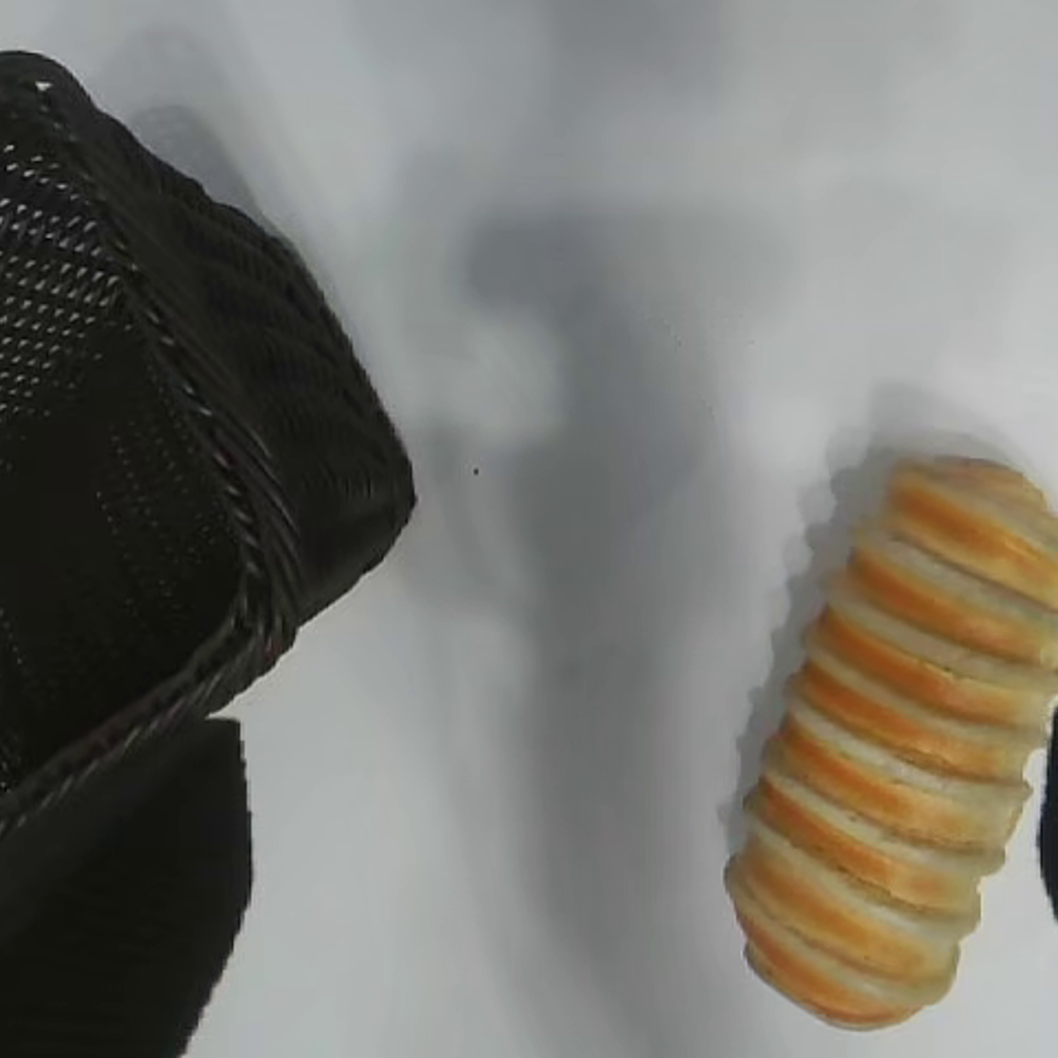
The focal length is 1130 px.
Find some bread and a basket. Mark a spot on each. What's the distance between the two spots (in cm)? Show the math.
Bread: pixel (884, 805), depth: about 26.1 cm
Basket: pixel (159, 461), depth: about 38.6 cm
Offset across the image: about 23.3 cm
Depth offset = 38.6 - 26.1 = 12.5 cm
Straight-line distance = sqrt(offset across the image^2 + depth offset^2) = sqrt(23.3^2 + 12.5^2) = 26.4 cm
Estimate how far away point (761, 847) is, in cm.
28.3
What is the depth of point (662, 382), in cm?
33.1
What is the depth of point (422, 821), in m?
0.36
